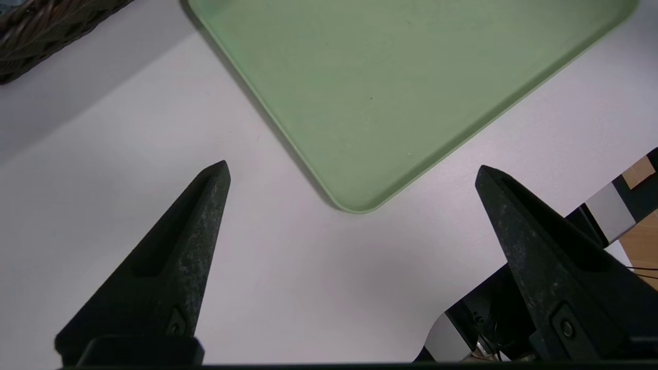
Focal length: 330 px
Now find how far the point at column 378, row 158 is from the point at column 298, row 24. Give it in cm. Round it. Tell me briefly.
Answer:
Estimated: 14 centimetres.
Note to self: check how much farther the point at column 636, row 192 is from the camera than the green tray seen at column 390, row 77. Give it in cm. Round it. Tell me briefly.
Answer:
Around 17 centimetres deeper.
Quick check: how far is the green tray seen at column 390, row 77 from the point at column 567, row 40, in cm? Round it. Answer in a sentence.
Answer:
It comes to 19 centimetres.
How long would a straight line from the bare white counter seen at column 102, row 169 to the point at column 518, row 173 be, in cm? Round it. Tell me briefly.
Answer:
Around 41 centimetres.
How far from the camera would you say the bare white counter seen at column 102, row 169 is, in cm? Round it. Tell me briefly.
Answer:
Maybe 29 centimetres.
